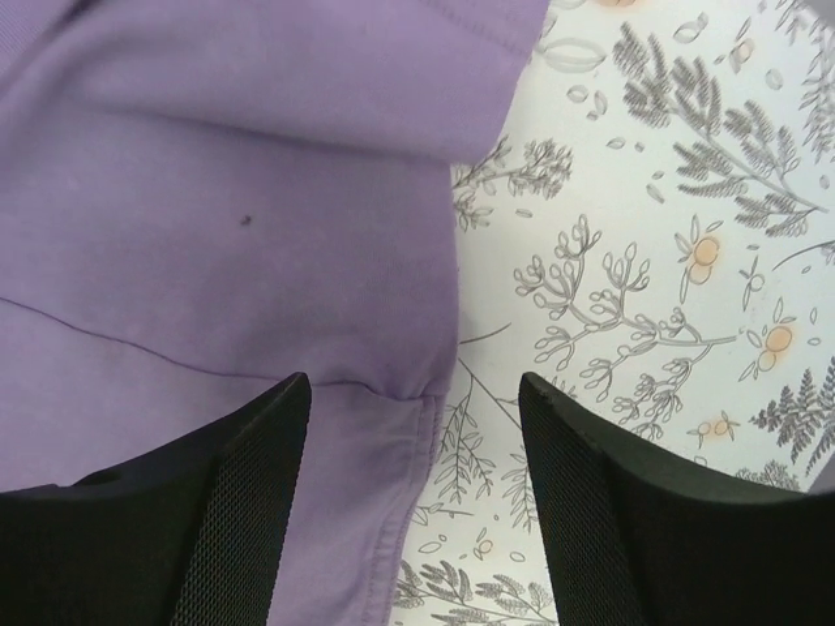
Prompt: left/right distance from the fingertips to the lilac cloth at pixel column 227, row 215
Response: I need to move sideways to line up with the lilac cloth at pixel column 227, row 215, and the move is 5.4 centimeters left.

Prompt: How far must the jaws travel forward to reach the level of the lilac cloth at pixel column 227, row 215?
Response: Only counting the approach direction, the lilac cloth at pixel column 227, row 215 is forward of the fingertip plane by 3.6 centimeters.

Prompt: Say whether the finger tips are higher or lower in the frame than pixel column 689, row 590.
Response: In the frame, the finger tips appear higher than pixel column 689, row 590.

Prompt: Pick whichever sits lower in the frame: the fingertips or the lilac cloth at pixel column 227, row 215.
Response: The fingertips are lower in the frame.

